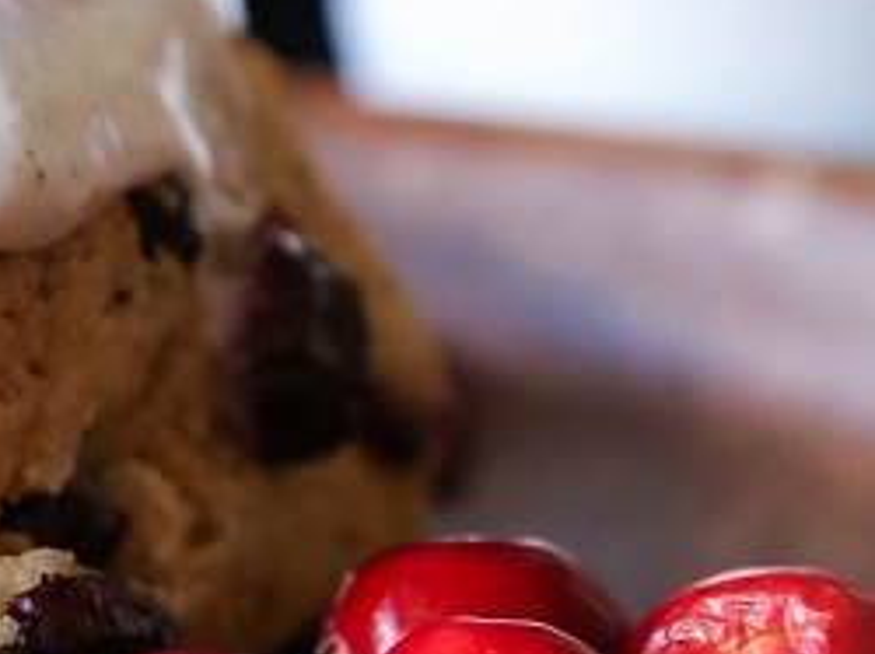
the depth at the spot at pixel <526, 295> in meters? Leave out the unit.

0.419

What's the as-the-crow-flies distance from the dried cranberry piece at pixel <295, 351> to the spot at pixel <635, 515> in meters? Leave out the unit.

0.036

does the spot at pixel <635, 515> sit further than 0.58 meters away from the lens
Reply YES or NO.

NO.

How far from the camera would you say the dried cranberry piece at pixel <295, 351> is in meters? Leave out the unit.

0.373

